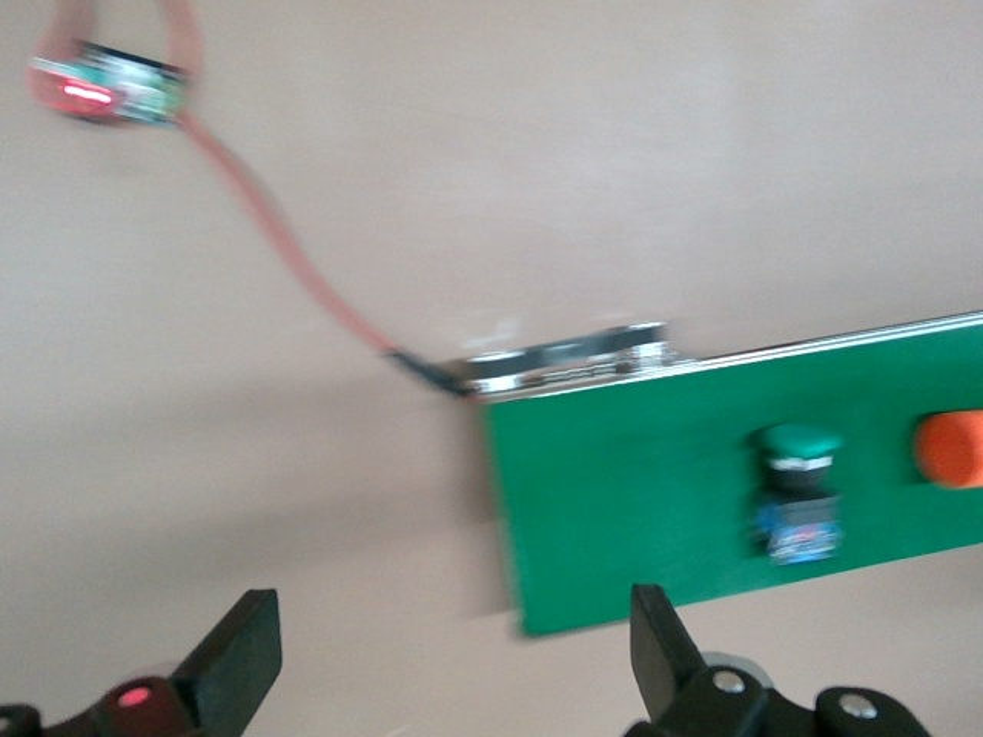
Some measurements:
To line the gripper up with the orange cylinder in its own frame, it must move 0.008 m up.
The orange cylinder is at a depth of 0.356 m.
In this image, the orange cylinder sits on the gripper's right.
